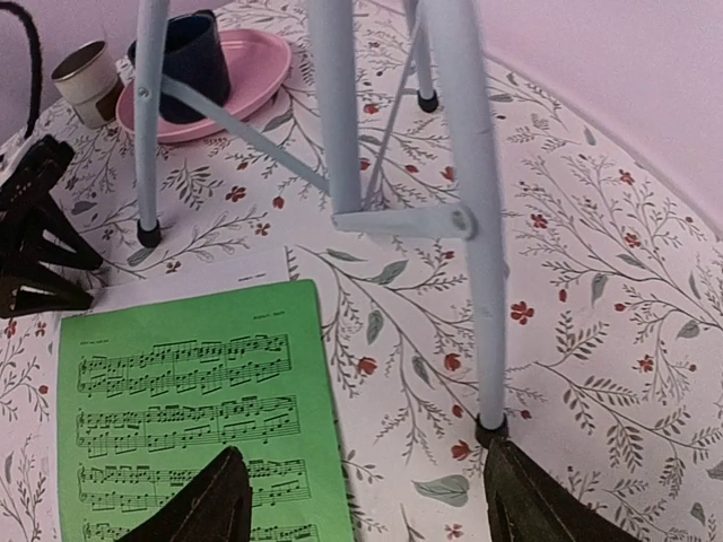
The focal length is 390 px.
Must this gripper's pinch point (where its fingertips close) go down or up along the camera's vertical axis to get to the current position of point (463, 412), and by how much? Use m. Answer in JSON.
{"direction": "down", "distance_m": 0.034}

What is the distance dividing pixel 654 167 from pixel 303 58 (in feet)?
1.335

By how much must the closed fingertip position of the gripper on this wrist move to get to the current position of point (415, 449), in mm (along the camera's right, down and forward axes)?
(29, 53, 113)

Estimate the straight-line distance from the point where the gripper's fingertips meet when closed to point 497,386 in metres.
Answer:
0.091

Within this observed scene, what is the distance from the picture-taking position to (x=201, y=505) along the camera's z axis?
0.065m

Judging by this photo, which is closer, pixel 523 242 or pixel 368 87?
pixel 523 242

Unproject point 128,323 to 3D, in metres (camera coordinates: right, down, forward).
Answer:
(-0.173, 0.040, 0.247)

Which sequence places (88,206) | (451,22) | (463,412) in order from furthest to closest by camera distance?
(88,206), (463,412), (451,22)

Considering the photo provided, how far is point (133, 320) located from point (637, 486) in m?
0.372

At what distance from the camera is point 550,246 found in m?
0.268

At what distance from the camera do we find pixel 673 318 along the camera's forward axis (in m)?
0.235

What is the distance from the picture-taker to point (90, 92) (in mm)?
317

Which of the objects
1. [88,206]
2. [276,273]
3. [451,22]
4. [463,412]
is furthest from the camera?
[88,206]

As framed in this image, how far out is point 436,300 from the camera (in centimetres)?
25.1

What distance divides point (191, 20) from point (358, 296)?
0.321m

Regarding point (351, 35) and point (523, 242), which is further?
point (523, 242)

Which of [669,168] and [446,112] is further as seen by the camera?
[669,168]

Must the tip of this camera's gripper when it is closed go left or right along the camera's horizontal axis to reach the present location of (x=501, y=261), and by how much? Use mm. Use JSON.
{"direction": "right", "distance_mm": 43}

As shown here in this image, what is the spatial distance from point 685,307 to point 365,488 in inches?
11.10

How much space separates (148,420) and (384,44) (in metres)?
0.445

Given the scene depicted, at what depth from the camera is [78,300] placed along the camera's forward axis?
23.4cm

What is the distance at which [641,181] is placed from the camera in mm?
300

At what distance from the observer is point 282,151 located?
0.702 ft

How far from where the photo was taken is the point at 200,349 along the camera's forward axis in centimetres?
23.8

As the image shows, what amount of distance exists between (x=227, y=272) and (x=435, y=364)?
15.6 centimetres

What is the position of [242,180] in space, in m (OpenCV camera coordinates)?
(-0.101, -0.074, 0.306)

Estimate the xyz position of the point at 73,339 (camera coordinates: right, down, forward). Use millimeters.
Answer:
(-227, 55, 240)
